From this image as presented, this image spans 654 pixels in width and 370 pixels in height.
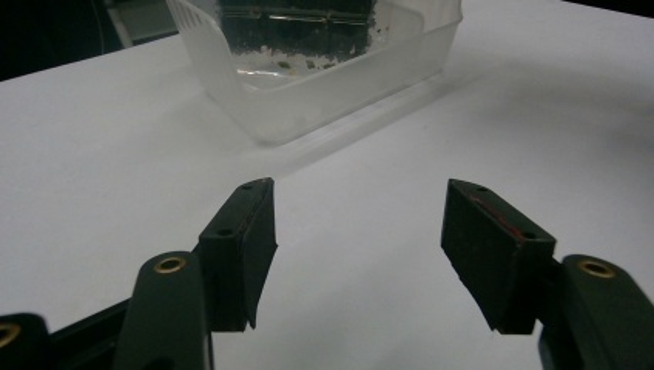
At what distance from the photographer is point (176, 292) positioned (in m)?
0.059

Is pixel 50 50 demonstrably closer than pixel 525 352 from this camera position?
No

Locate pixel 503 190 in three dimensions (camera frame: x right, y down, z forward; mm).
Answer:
(120, 3, 226)

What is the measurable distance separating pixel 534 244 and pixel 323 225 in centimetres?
14.7

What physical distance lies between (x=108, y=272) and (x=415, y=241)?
0.177 metres

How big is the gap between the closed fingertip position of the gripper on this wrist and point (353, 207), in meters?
0.105

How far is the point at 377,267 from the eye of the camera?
0.188 metres

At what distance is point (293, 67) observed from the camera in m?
0.348

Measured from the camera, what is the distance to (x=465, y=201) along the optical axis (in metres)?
0.090

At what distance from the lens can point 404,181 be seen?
23.3 centimetres

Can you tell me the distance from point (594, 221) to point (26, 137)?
42.4 cm

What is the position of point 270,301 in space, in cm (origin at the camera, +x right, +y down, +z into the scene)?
(-3.0, 6.1, 17.4)

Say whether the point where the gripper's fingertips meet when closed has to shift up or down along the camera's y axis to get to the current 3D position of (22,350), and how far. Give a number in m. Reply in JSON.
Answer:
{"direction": "down", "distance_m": 0.018}

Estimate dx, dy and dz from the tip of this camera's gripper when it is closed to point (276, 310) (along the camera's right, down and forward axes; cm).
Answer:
(-3.5, 5.7, 5.7)

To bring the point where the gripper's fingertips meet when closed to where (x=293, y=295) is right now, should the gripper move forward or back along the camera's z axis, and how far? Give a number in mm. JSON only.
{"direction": "forward", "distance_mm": 63}

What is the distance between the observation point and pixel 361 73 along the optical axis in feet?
0.858

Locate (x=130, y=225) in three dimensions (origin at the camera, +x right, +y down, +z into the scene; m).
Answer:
(-0.124, 0.026, 0.210)

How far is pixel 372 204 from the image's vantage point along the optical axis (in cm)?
21.9

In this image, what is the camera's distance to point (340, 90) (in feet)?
0.844

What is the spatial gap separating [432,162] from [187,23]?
0.209m

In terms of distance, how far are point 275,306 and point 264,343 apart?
19 millimetres

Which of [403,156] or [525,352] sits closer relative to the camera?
[525,352]

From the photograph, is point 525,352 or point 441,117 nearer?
point 525,352

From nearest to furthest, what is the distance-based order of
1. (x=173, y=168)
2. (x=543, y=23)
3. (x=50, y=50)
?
(x=173, y=168) → (x=543, y=23) → (x=50, y=50)

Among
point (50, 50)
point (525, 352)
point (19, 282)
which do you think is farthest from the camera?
point (50, 50)

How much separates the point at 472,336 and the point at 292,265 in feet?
0.322

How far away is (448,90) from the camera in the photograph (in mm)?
315
